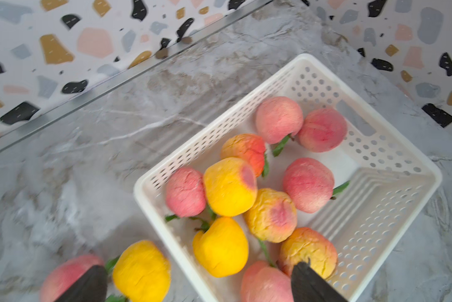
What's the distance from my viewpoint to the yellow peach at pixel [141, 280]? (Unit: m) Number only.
0.239

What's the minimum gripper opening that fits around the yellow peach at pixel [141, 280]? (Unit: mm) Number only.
70

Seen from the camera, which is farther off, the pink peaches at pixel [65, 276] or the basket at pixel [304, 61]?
basket

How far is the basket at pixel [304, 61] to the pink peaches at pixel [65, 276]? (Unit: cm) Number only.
42.7

